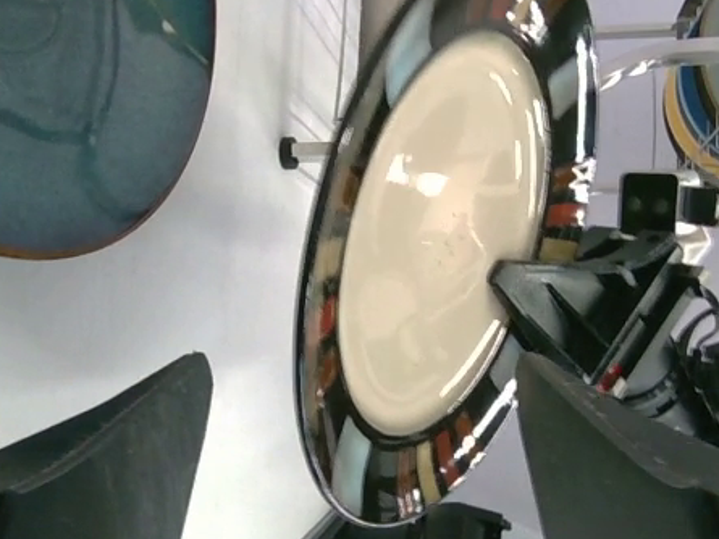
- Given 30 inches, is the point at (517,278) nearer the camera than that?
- Yes.
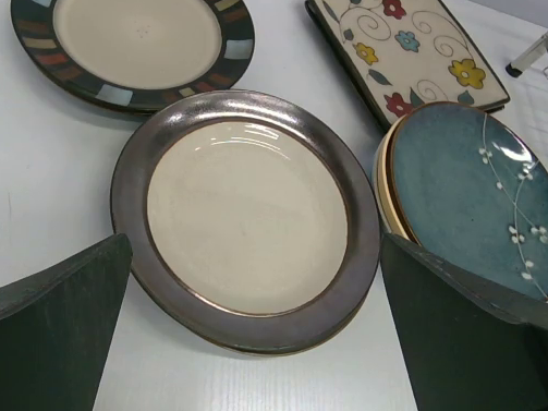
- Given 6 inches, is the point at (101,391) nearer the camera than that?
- No.
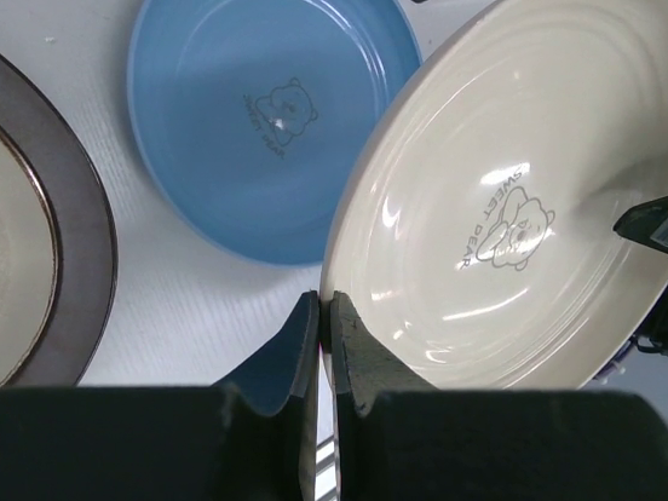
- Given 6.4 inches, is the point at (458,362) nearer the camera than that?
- No.
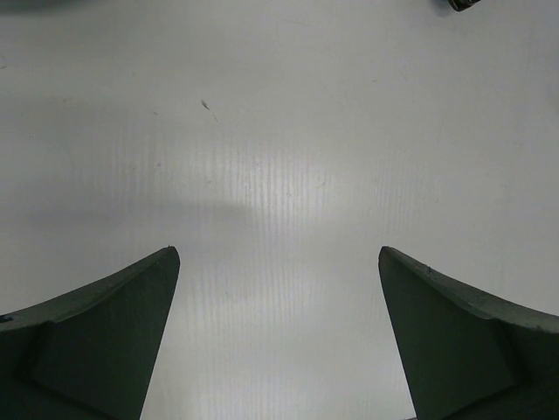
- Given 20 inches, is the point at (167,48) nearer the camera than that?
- Yes.
